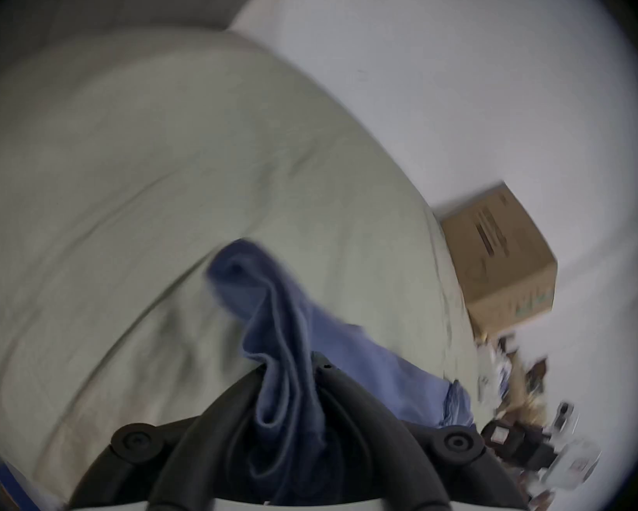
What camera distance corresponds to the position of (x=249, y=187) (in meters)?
0.239

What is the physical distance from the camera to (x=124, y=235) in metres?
0.125

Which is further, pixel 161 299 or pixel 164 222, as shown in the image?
pixel 164 222

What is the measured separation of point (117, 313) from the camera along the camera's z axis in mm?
103

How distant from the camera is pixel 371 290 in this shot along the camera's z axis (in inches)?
12.63

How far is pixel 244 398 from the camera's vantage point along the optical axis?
65 millimetres

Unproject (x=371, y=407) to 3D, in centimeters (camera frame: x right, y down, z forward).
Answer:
(1.9, 5.1, 6.2)

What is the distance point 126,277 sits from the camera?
11.7cm

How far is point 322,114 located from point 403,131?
1.684 ft

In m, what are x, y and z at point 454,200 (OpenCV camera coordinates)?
(0.777, -0.313, 1.095)

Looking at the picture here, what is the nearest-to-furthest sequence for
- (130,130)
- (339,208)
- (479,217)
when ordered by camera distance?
(130,130) < (339,208) < (479,217)

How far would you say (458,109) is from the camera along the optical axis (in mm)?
732

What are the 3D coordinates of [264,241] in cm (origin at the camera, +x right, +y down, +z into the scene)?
(-5.6, -1.5, 22.2)

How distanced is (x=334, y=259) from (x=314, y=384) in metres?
0.218

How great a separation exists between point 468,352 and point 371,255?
62.4cm

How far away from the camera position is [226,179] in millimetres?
220

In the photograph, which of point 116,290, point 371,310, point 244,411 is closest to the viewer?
point 244,411

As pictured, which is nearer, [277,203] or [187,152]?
[187,152]

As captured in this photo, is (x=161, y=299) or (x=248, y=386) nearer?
(x=248, y=386)

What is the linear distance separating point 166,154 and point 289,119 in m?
0.302

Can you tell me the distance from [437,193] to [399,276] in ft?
3.036

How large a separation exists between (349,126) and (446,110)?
0.497 meters

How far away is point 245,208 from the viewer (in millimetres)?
222
